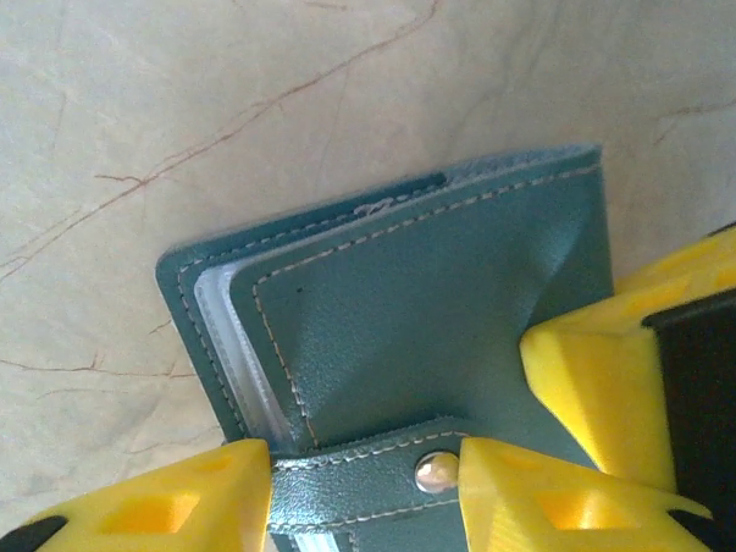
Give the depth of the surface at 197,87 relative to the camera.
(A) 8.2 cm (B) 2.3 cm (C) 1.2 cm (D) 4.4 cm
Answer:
A
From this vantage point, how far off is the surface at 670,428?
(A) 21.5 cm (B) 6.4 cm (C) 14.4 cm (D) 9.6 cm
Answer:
B
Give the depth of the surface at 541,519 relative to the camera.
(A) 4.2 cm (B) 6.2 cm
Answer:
B
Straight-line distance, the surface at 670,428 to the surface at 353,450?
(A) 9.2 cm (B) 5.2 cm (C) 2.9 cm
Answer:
B
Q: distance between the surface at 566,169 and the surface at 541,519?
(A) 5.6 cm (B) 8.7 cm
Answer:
A
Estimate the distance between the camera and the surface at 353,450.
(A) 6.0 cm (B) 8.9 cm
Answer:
B
